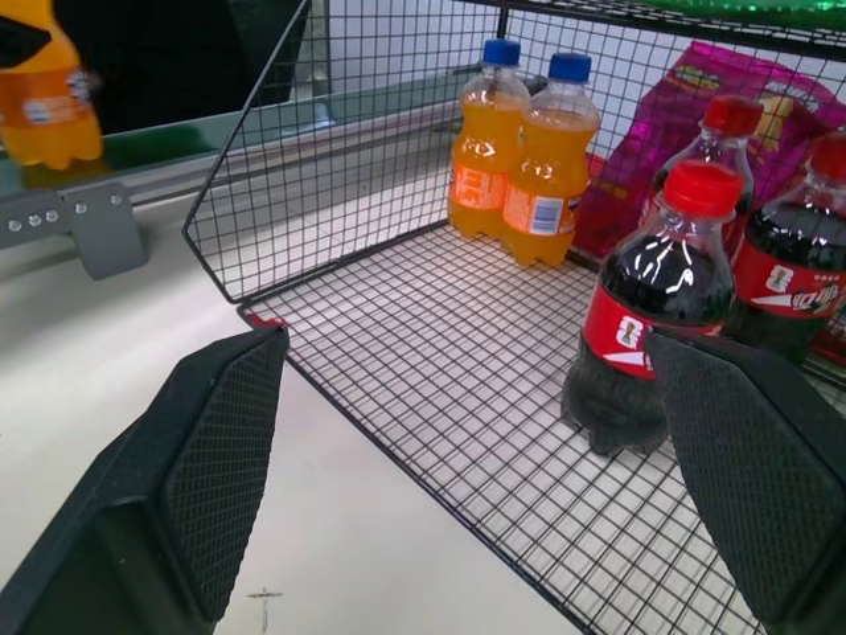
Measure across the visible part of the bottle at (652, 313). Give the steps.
True size: about 15.6 cm
Endpoints: (588, 441), (726, 168)
Size in the image = sqrt((726 - 588)^2 + (441 - 168)^2) = 306 px
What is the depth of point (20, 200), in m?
0.330
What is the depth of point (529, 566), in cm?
24.1
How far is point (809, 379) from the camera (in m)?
0.354
